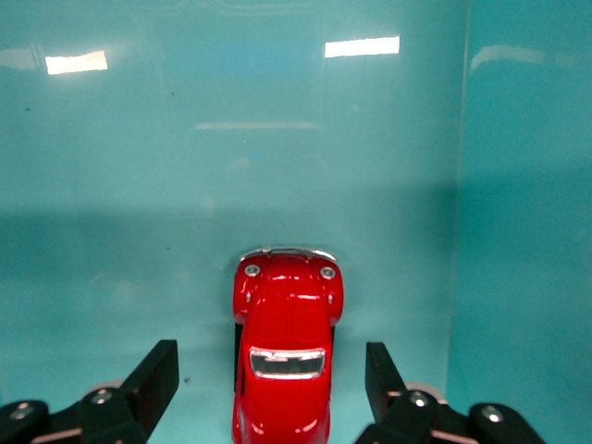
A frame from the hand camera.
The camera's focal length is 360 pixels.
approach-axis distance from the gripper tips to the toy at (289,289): 1.5 centimeters
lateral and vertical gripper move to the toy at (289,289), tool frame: 0.6 centimeters to the right; 2.6 centimeters up
